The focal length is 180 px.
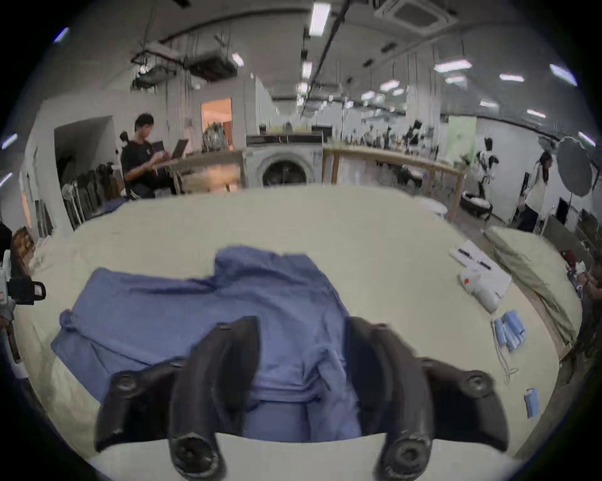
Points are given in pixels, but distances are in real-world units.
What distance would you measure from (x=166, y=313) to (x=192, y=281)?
7.9 cm

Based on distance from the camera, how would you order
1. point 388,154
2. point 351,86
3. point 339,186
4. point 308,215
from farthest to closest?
point 351,86 → point 388,154 → point 339,186 → point 308,215

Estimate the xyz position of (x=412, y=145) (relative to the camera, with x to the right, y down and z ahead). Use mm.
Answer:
(2474, -2115, 3075)

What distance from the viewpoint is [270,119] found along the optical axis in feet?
21.090

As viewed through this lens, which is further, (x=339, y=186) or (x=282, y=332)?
(x=339, y=186)

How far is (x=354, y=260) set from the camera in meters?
0.377

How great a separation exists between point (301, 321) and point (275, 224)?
1.072 ft

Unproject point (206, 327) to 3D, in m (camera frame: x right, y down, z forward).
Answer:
(-0.148, 0.136, 0.233)

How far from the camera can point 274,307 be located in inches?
10.37

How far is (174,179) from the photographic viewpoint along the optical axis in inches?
58.57

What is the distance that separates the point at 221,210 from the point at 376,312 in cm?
58.9

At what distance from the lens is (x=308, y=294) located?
0.287m

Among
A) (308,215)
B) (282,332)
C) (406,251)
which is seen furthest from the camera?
(308,215)

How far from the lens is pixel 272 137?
1.152m

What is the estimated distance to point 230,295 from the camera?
28.2 centimetres

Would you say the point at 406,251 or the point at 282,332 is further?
the point at 406,251

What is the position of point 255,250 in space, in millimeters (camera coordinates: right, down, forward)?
(-90, 20, 344)

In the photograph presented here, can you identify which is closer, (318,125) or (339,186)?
(339,186)

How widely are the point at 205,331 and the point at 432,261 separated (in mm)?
501

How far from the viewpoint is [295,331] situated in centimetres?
23.1

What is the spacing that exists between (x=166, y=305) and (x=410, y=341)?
0.417 m

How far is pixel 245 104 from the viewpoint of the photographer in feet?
14.991

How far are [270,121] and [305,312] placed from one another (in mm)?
8217
